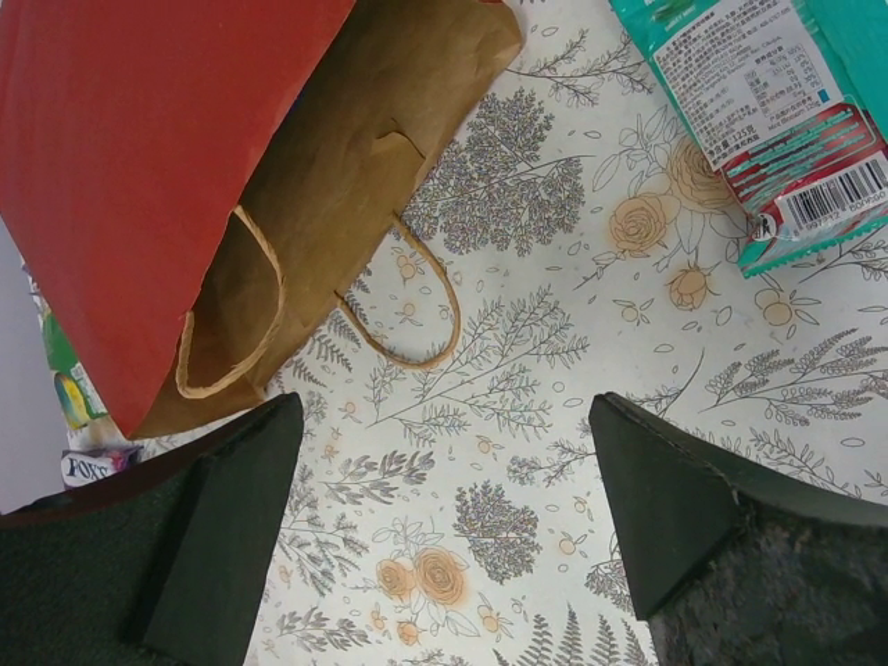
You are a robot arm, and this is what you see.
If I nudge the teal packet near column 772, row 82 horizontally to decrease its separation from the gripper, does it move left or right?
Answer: left
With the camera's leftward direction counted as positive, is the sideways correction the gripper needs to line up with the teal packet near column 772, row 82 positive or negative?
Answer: negative
